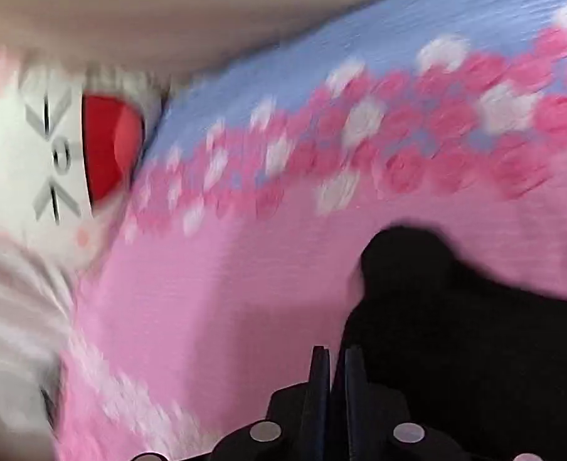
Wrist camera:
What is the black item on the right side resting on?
the pink flowered fabric
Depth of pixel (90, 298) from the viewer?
Depth: 66 cm.
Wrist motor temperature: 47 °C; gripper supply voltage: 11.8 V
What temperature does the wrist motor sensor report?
47 °C
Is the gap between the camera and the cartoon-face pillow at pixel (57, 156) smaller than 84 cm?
yes
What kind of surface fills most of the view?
a pink floral bedsheet
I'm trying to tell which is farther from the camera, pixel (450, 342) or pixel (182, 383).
Looks like pixel (182, 383).
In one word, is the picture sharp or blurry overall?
blurry
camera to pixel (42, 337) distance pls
Looks like 74 cm.
